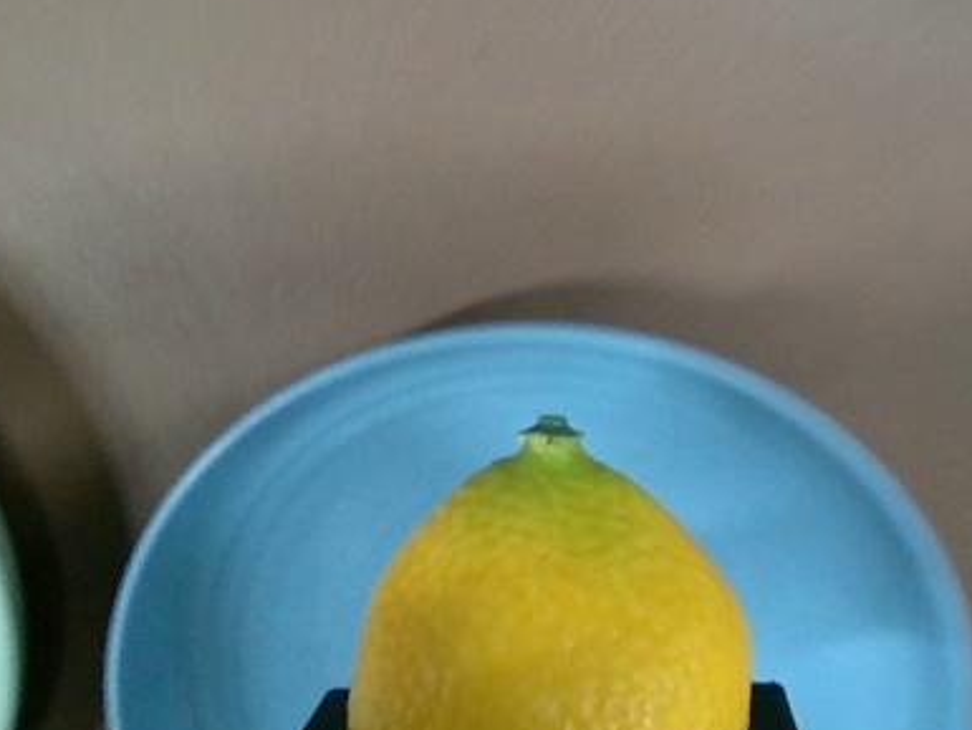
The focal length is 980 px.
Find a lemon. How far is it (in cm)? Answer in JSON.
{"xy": [549, 690], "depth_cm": 11.9}
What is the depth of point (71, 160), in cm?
20.9
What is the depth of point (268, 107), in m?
0.205
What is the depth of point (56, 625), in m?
0.245
